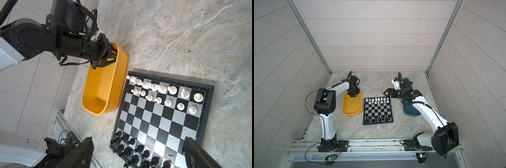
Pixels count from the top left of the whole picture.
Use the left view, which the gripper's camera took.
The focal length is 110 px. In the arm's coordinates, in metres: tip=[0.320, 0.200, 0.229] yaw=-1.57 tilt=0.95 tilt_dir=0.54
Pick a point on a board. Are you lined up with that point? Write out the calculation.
Board: pixel (156, 128)
Spot straight below the gripper: (186, 128)
Error right in the picture ≈ -0.076 m
Error up in the picture ≈ -0.002 m
Picture right, in the arm's axes = (cos(yaw), sin(yaw)) = (cos(-1.57), sin(-1.57)) = (0.001, -1.000)
Picture up, in the arm's axes = (-sin(yaw), cos(yaw)) = (1.000, 0.001)
Move = error right × picture right + error up × picture up = -0.076 × (0.001, -1.000) + (-0.002) × (1.000, 0.001) = (-0.002, 0.076) m
Target = tip + move = (0.320, 0.200) + (-0.002, 0.076) = (0.318, 0.276) m
Length of the move = √((-0.002)² + 0.076²) = 0.076 m
Lined up (within 0.02 m)? 0.076 ≥ 0.02, so no
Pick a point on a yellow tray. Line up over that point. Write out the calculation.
Yellow tray: pixel (101, 94)
Spot straight below the gripper: (186, 128)
Error right in the picture ≈ -0.333 m
Error up in the picture ≈ 0.114 m
Picture right, in the arm's axes = (cos(yaw), sin(yaw)) = (cos(-1.57), sin(-1.57)) = (0.001, -1.000)
Picture up, in the arm's axes = (-sin(yaw), cos(yaw)) = (1.000, 0.001)
Move = error right × picture right + error up × picture up = -0.333 × (0.001, -1.000) + 0.114 × (1.000, 0.001) = (0.114, 0.333) m
Target = tip + move = (0.320, 0.200) + (0.114, 0.333) = (0.434, 0.533) m
Length of the move = √(0.114² + 0.333²) = 0.352 m
Lined up before moving (within 0.02 m)? 0.352 ≥ 0.02, so no
